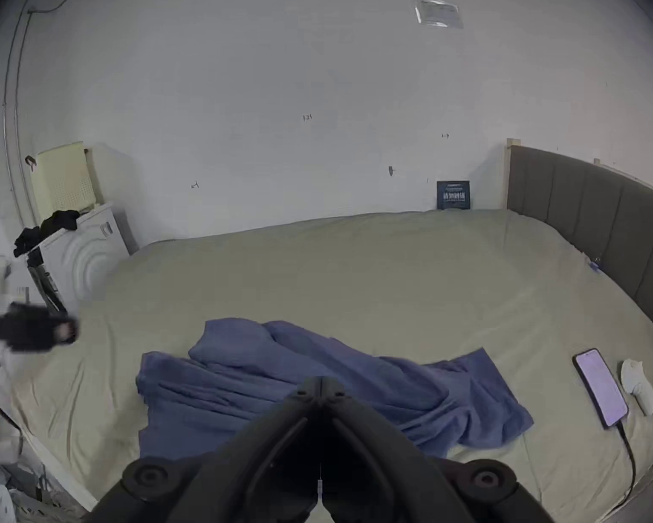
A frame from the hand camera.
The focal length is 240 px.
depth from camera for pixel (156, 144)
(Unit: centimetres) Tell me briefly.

In camera coordinates, pixel (156, 144) has a depth of 100.6 centimetres.

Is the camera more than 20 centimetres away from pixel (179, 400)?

Yes.

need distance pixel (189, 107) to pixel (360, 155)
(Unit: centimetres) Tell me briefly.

Pixel (360, 155) lies at a distance from pixel (189, 107) of about 88.1 centimetres.

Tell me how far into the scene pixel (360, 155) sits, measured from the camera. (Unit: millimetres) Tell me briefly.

Seen from the camera, pixel (360, 155) lies at a depth of 1012 millimetres.

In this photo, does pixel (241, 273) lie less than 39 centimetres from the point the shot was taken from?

No.

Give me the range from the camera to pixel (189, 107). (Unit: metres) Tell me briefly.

The estimated depth of pixel (189, 107) from the camera is 0.920 metres.

